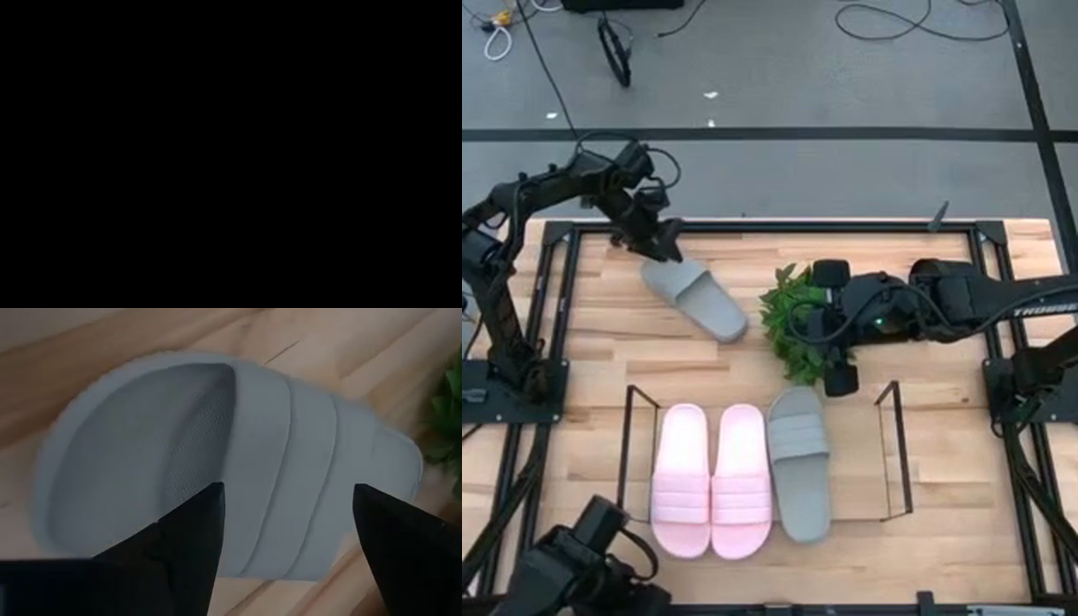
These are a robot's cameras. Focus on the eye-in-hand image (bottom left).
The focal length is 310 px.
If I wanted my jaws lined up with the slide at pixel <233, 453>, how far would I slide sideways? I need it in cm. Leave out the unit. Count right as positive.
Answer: -2.1
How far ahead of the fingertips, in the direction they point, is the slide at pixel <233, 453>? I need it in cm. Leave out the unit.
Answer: 0.9
